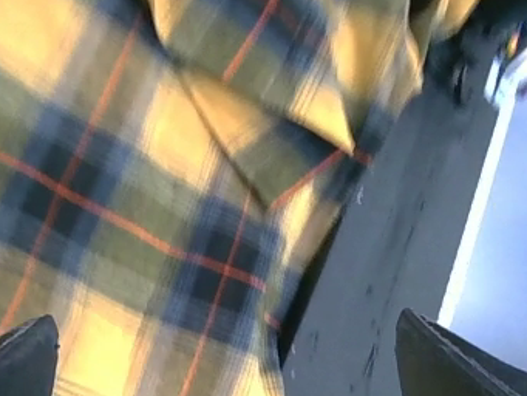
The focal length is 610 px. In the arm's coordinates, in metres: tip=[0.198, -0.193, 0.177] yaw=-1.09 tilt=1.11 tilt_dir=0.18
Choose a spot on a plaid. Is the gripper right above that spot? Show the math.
Plaid: pixel (91, 104)
Going straight down, the gripper lands at: (50, 336)
Gap right in the image ≈ 0.016 m
Gap up in the image ≈ 0.118 m
Image right, in the arm's axes = (cos(yaw), sin(yaw)) = (cos(-1.09), sin(-1.09)) = (0.462, -0.887)
Image up, in the arm's axes = (-sin(yaw), cos(yaw)) = (0.887, 0.462)
Move = gap right · image right + gap up · image up = 0.016 · (0.462, -0.887) + 0.118 · (0.887, 0.462) = (0.112, 0.040) m
Target = tip + move = (0.198, -0.193) + (0.112, 0.040) = (0.310, -0.153) m
Distance to move = √(0.112² + 0.040²) = 0.119 m
Lined up (within 0.02 m)? 0.119 ≥ 0.02, so no
